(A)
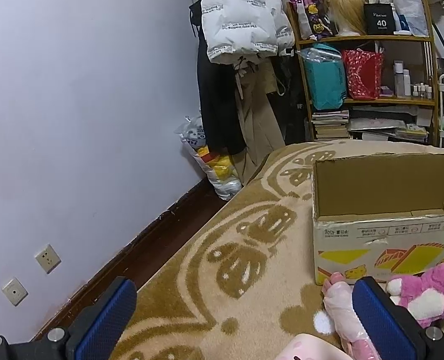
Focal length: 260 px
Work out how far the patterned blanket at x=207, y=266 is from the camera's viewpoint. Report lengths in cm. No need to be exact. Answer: 39 centimetres
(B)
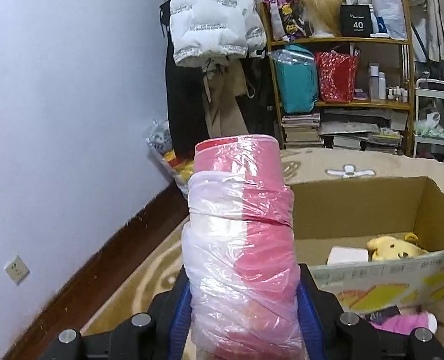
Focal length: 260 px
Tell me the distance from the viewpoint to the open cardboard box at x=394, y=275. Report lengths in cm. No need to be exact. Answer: 20 centimetres
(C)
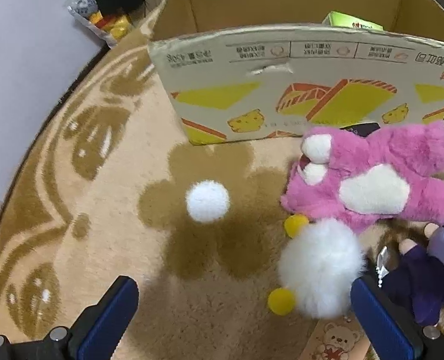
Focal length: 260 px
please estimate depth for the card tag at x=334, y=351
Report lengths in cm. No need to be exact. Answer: 13 centimetres
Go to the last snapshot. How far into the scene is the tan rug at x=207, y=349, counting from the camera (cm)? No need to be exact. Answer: 14 centimetres
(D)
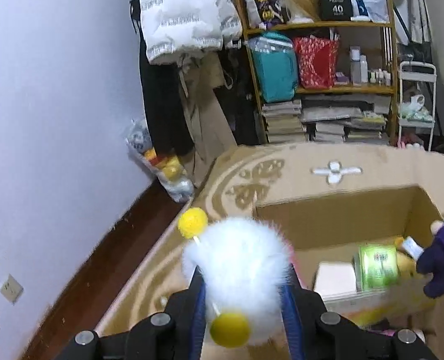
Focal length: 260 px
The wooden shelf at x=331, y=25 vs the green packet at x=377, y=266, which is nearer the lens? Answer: the green packet
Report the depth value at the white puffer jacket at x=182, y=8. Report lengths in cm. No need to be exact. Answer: 77 centimetres
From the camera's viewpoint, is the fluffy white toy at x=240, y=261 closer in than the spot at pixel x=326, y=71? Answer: yes
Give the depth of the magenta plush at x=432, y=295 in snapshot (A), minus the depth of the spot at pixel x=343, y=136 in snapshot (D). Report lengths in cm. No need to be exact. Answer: -103 centimetres
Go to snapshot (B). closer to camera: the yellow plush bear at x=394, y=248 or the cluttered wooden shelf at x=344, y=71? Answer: the yellow plush bear
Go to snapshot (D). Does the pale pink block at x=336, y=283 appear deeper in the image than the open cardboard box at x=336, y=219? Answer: no
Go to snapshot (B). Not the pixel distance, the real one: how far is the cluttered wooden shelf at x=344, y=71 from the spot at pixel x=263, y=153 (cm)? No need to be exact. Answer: 117 centimetres
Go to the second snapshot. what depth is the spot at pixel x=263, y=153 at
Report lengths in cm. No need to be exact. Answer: 12 centimetres
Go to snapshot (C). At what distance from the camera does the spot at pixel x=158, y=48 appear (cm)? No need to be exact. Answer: 13 centimetres
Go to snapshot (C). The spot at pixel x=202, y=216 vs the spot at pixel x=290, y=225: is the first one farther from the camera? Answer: yes
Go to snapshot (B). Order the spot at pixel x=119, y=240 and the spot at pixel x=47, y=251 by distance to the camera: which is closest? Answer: the spot at pixel x=47, y=251
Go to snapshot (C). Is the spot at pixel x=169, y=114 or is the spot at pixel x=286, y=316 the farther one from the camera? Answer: the spot at pixel x=169, y=114
